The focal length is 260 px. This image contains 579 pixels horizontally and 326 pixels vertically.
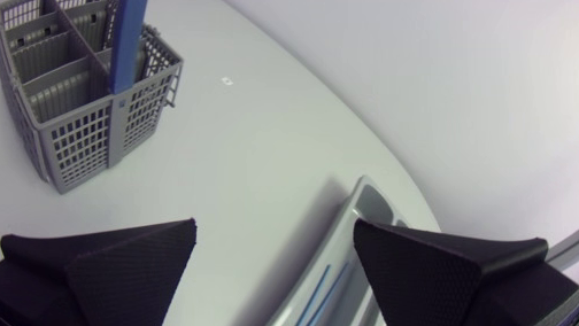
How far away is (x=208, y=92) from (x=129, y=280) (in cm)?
36.4

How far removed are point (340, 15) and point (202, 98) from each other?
1.283ft

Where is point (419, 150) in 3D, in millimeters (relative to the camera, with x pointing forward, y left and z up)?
(629, -345, 31)

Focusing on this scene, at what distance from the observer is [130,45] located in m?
0.135

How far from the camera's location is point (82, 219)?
19.1 centimetres

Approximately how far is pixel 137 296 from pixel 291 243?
0.898 feet

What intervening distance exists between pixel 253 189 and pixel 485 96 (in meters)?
0.568

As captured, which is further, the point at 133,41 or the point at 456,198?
the point at 456,198

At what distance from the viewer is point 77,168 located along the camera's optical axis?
181 millimetres

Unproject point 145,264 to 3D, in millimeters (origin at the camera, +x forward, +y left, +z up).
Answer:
(68, 45, -32)

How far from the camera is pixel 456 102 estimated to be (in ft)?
1.716

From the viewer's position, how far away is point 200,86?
381 mm

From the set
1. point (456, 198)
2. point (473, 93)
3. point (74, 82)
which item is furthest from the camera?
point (456, 198)

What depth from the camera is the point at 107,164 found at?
0.225 m

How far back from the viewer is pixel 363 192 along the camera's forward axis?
40.2cm

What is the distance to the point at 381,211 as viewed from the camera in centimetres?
40.5

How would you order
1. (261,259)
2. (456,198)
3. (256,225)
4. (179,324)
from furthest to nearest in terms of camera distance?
(456,198), (256,225), (261,259), (179,324)

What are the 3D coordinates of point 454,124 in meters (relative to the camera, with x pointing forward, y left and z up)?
(0.552, -0.411, 0.093)

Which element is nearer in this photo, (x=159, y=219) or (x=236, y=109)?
(x=159, y=219)

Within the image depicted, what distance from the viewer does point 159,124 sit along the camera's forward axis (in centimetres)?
30.3

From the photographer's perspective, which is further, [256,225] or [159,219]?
[256,225]

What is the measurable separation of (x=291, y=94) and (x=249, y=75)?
3.71 inches
